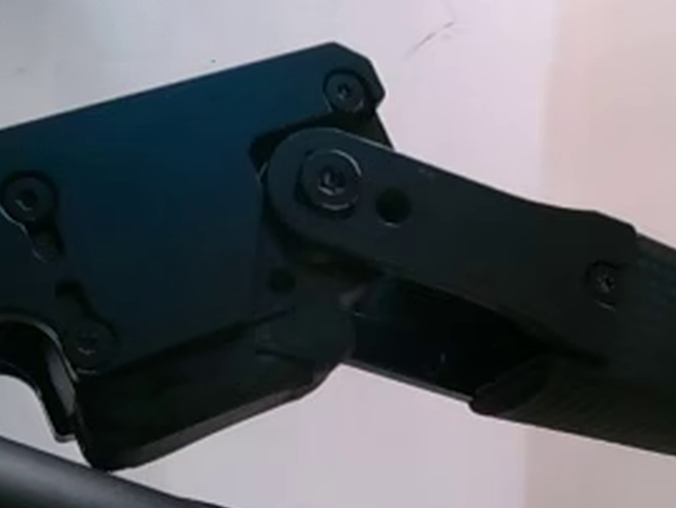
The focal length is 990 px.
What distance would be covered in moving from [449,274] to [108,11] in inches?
10.05

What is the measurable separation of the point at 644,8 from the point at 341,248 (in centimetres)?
82.9

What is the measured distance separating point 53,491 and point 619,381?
0.054 meters

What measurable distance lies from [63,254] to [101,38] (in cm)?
24.6

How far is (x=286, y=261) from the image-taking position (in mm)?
90

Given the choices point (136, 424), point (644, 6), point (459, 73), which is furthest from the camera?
point (644, 6)

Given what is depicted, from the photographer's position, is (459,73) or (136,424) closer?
(136,424)

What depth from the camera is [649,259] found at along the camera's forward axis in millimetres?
96

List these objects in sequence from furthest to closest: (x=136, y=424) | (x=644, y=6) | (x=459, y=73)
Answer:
(x=644, y=6) > (x=459, y=73) > (x=136, y=424)

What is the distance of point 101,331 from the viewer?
0.083 meters

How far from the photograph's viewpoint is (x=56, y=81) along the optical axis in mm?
296

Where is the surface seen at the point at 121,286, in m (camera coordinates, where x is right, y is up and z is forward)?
(-0.018, -0.003, 0.085)

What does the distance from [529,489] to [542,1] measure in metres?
0.350

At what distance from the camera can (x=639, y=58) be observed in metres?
0.819

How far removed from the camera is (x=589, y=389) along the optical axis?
94 millimetres

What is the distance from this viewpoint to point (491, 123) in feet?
1.991

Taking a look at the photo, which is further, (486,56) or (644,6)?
(644,6)

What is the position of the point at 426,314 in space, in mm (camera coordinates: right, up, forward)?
(9, -6, 95)

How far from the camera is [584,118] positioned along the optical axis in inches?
31.97

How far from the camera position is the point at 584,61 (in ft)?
2.785

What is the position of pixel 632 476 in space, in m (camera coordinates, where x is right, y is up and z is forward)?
(0.189, -0.143, 0.614)
